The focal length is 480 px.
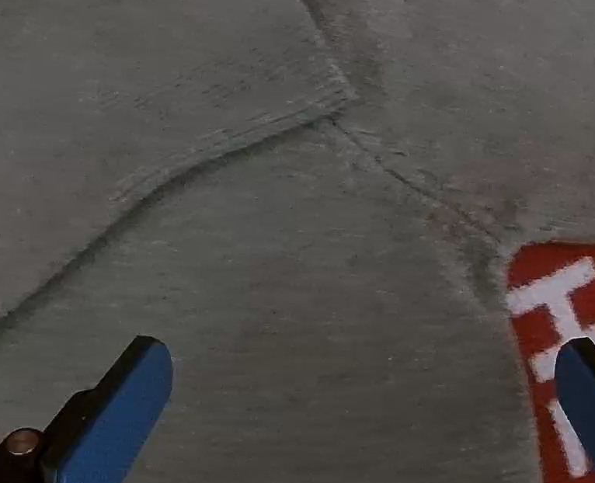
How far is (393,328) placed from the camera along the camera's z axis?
0.150m

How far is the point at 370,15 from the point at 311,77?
3.4 centimetres

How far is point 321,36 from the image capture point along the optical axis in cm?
16.6

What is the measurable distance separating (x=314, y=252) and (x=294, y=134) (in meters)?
0.042

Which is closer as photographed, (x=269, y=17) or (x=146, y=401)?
(x=146, y=401)

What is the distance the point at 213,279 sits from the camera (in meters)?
0.160

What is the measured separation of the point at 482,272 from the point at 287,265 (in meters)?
0.065

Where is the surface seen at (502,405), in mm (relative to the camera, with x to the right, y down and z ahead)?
(66, 56, 140)

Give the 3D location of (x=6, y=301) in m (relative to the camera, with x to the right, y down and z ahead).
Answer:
(-0.119, 0.026, 0.167)

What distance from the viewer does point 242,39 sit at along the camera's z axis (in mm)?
171

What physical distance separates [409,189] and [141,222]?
96 millimetres

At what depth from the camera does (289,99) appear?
16.4 cm

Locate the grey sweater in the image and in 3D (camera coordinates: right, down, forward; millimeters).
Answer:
[279,296], at (-6, 18, 156)

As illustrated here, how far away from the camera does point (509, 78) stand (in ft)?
0.513

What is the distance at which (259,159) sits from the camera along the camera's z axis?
0.164 m

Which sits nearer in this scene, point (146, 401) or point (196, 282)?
point (146, 401)

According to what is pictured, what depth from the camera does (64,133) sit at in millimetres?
179
